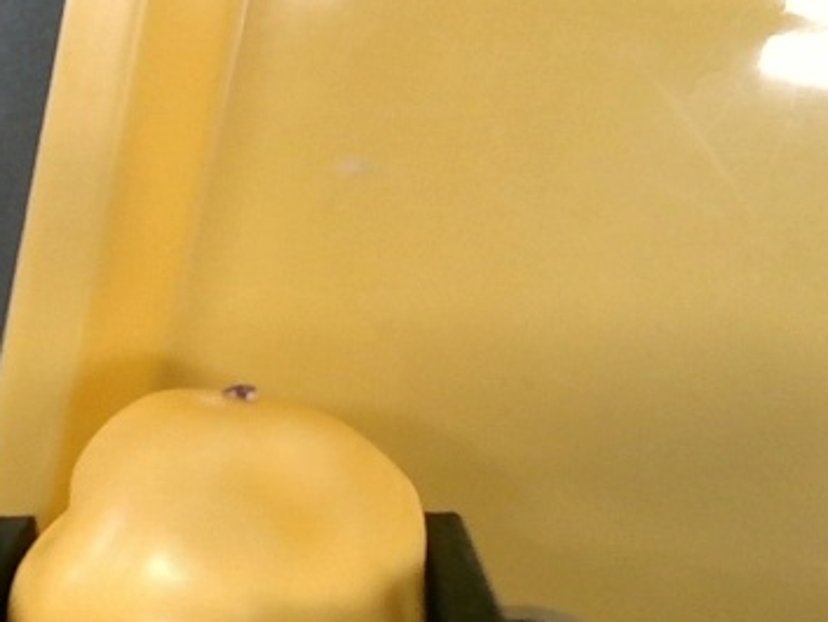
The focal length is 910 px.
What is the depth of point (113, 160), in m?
0.154
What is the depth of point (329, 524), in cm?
13.1
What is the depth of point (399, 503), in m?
0.140
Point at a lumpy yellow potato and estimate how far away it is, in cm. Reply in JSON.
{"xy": [221, 510], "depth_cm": 12.8}
